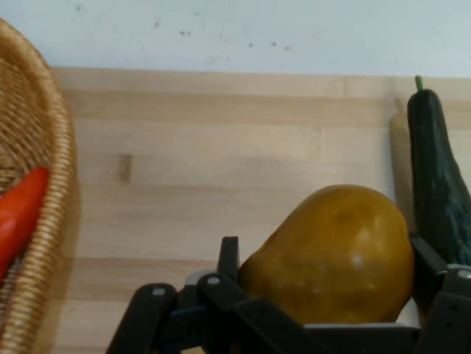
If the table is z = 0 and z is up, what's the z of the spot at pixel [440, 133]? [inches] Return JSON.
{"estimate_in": 1.2}

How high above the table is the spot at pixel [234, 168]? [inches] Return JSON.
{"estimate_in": 0.0}

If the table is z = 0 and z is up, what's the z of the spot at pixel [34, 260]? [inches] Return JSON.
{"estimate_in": 3.1}

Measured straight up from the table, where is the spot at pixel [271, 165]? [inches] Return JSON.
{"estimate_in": 0.0}

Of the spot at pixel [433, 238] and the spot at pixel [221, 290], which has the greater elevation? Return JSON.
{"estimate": "spot at pixel [221, 290]"}

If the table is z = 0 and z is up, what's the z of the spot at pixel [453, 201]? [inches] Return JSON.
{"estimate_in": 1.4}

